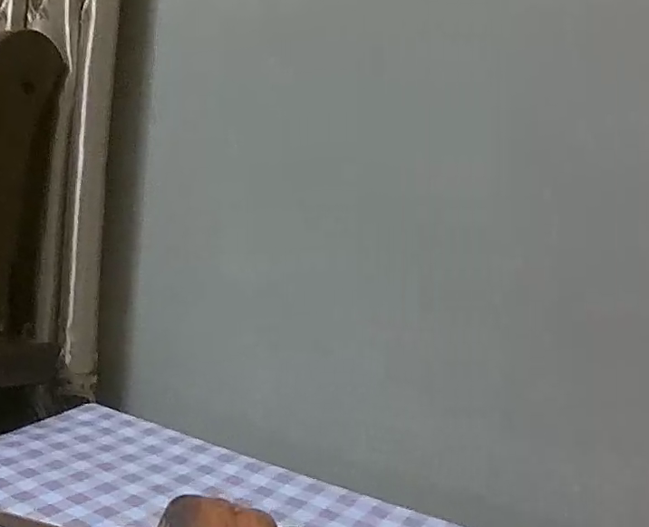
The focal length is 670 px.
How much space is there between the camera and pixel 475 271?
0.54m

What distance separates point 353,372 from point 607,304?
9.06 inches

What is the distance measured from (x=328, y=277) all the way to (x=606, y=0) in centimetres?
34.6

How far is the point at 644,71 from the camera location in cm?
47.5

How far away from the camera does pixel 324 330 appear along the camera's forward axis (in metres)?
0.61

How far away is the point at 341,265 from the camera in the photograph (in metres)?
0.60

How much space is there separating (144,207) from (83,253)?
82 mm

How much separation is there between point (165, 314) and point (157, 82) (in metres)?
0.25

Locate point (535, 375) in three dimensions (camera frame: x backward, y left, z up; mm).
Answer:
(-518, -170, -83)

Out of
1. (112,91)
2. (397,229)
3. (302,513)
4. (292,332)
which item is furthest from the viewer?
(112,91)

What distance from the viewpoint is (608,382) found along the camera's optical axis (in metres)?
0.49

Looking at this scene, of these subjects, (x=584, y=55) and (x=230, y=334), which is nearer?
(x=584, y=55)

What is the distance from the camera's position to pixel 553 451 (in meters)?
0.51

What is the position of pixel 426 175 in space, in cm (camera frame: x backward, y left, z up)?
(-56.2, -8.6, 7.5)

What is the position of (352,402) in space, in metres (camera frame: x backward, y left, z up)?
(-0.593, -0.025, -0.122)

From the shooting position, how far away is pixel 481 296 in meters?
0.54

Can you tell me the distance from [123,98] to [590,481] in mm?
604

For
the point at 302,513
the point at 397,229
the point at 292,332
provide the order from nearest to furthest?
1. the point at 302,513
2. the point at 397,229
3. the point at 292,332

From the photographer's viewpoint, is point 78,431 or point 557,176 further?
point 78,431

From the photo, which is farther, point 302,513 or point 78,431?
point 78,431

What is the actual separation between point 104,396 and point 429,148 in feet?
1.50

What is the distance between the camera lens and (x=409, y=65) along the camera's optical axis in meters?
0.57

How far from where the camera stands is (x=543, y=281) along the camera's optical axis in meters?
0.52
